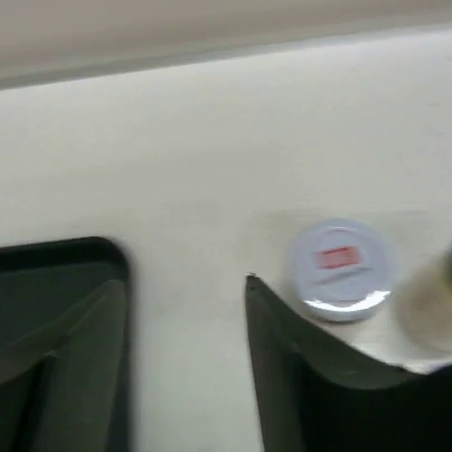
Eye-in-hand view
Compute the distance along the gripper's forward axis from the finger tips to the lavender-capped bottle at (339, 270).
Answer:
2.6 in.
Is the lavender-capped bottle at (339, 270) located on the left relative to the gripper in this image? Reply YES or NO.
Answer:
NO.
